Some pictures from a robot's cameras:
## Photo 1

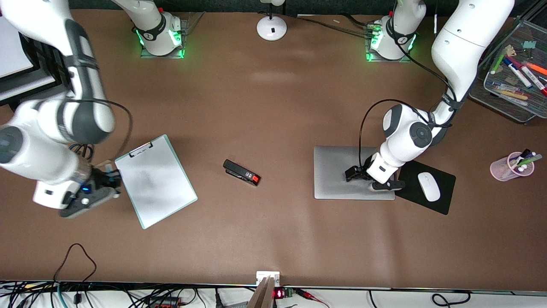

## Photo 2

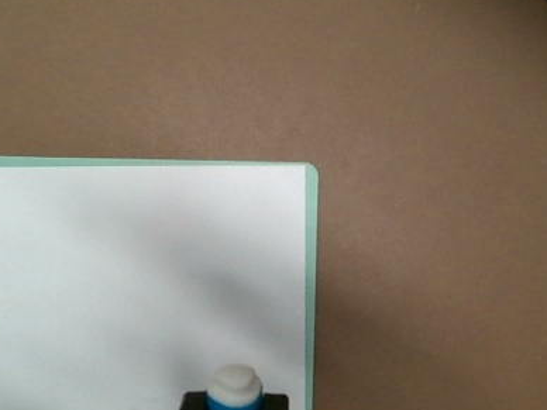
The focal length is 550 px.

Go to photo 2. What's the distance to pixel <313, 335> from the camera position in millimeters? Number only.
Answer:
366
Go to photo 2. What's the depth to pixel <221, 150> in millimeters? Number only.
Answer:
365
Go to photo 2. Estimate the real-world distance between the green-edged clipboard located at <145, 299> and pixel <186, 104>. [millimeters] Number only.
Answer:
132
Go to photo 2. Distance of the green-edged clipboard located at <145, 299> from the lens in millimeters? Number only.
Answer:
362
